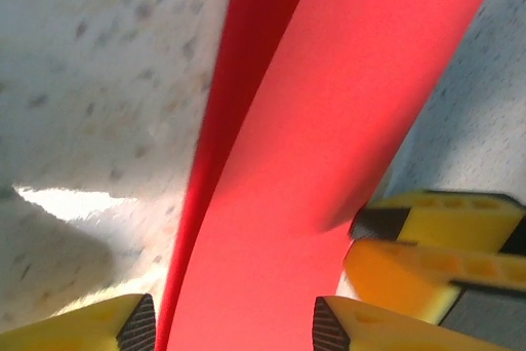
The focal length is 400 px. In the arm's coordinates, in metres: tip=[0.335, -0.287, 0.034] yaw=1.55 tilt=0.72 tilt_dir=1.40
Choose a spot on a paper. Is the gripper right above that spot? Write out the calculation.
Paper: at (310, 178)
Spot straight below the gripper: (178, 259)
Offset right in the image ~ 0.051 m
Offset up in the image ~ 0.004 m
Image right, in the arm's axes = (cos(yaw), sin(yaw)) = (cos(1.55), sin(1.55)) = (0.021, 1.000)
Image up, in the arm's axes = (-sin(yaw), cos(yaw)) = (-1.000, 0.021)
Move = offset right * image right + offset up * image up = 0.051 * (0.021, 1.000) + 0.004 * (-1.000, 0.021) = (-0.003, 0.051) m
Target = tip + move = (0.335, -0.287) + (-0.003, 0.051) = (0.332, -0.236) m
Distance to move = sqrt((-0.003)**2 + 0.051**2) = 0.051 m
Lined up (within 0.02 m)? 0.051 >= 0.02, so no
